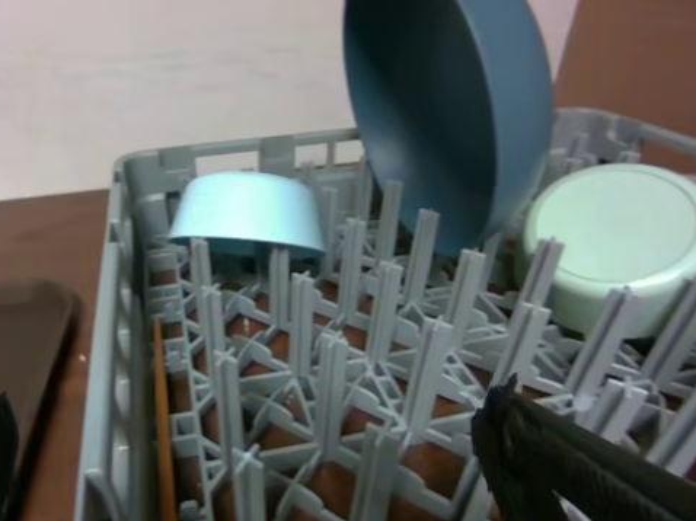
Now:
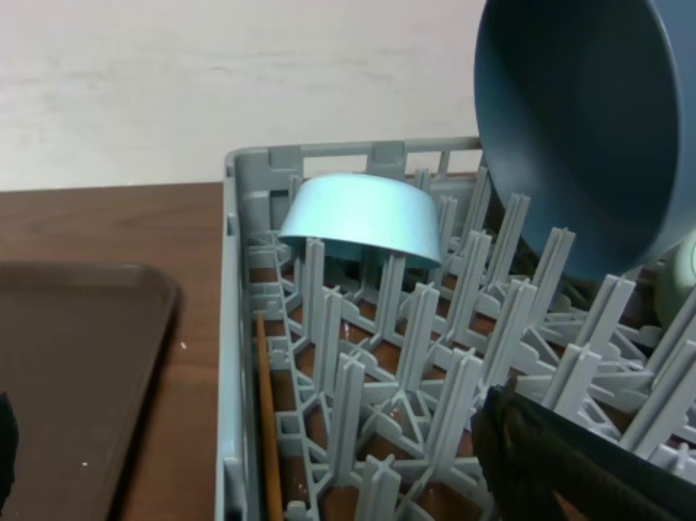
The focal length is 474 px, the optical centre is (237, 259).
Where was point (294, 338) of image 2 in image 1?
[192, 338]
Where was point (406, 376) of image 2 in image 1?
[297, 363]
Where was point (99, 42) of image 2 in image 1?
out of view
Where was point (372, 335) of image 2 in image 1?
[267, 327]
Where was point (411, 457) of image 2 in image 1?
[303, 441]
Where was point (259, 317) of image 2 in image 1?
[157, 321]
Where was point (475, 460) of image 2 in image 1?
[361, 436]
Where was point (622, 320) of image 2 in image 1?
[489, 288]
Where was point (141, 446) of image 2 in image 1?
[38, 466]
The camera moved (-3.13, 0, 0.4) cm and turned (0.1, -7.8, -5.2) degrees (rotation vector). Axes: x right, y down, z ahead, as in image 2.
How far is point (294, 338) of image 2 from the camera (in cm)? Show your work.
Match in image 1: (192, 338)
Lens distortion: small
Without the rotation = (192, 338) rotated by (-0.1, 7.8, 5.2) degrees = (250, 337)
Disparity in x = 250 - 294 = -44 px
Pixels from centre = 250 - 237 = 13 px
Depth = (focal length · move right - pixels from centre · move ahead) / disparity = (474 · (-3.13) - 13 · 0.4) / (-44) = (-1483.62 - 5.2) / (-44) = -1488.82 / (-44) = 33.8 cm
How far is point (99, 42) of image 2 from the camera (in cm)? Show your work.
Match in image 1: out of view, so can't triangulate
Depth ≈ 52.0 cm
